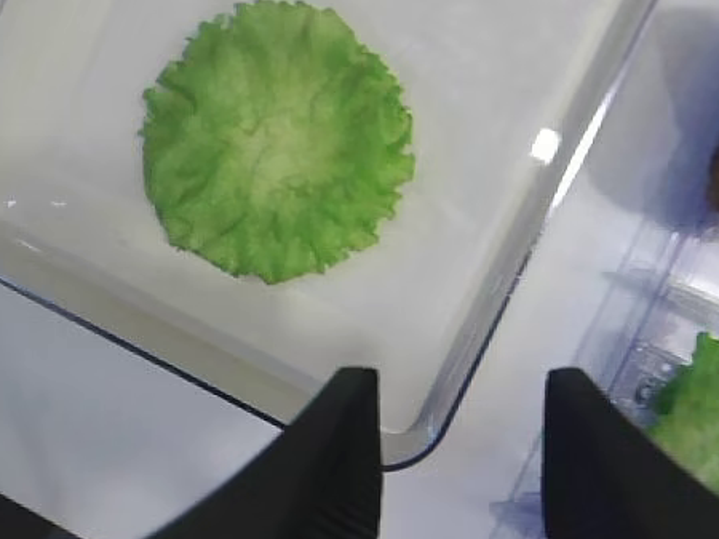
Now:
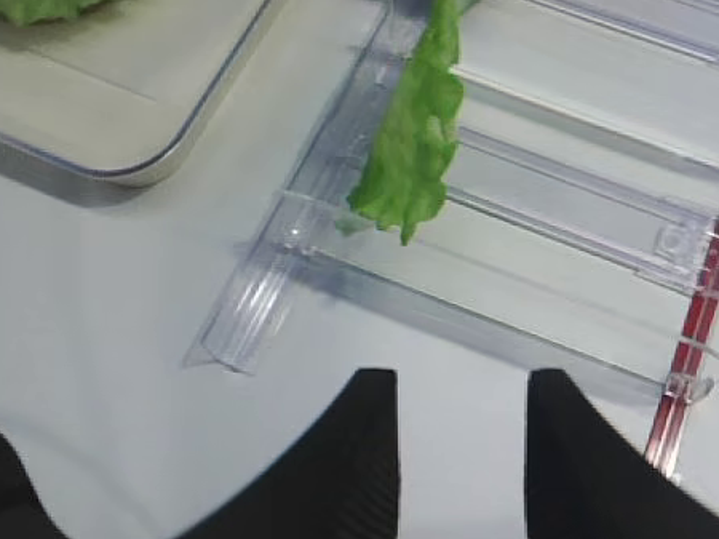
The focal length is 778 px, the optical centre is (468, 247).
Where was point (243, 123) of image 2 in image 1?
[492, 368]
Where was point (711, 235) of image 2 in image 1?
out of view
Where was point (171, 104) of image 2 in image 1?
[420, 346]
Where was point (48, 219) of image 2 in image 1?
hidden
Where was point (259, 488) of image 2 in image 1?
on the gripper
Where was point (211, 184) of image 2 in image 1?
[465, 437]
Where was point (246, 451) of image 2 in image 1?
out of view
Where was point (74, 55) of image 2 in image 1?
[320, 285]
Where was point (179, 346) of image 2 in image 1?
out of view
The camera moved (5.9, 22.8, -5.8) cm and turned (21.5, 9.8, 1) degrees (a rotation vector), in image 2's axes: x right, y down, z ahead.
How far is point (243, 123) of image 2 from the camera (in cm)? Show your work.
Same point in image 1: (492, 368)
Lens distortion: small
Corrected for the turn = (492, 368) rotated by (-21.5, -9.8, -1) degrees = (356, 707)
Parallax in y = 707 - 123 = 584 px
Pixels from centre = 707 - 247 = 460 px
Depth = (focal length × move down - pixels from centre × move ahead) / parallax = (778 × 22.8 - 460 × (-5.8)) / 584 = (17738.4 - (-2668)) / 584 = 20406.4 / 584 = 34.9 cm
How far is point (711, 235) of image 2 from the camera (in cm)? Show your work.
Same point in image 1: out of view, so can't triangulate
Depth ≈ 33.8 cm
